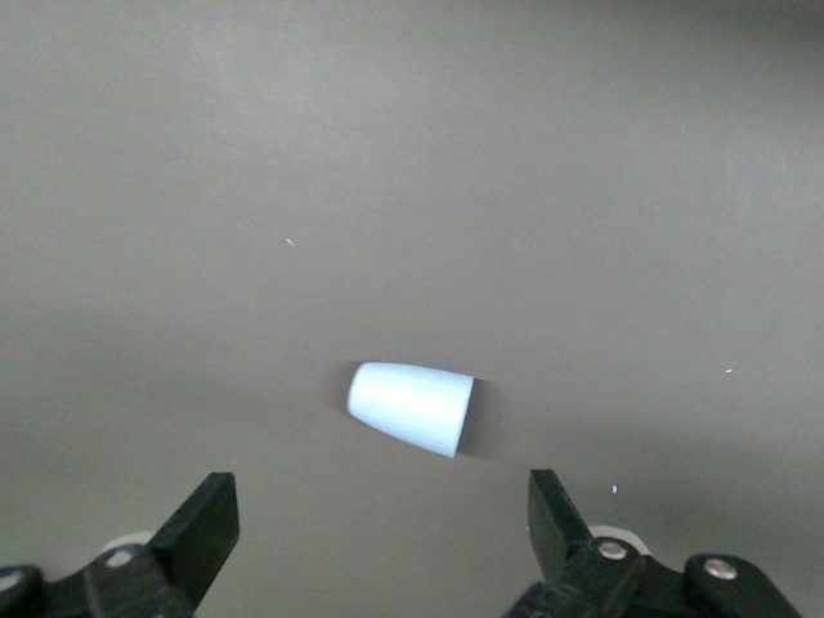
jaw tips to the cup @ column 412, row 407 forward along the gripper's axis:
276 mm.
lateral move to align with the cup @ column 412, row 407:
Right by 7 mm.
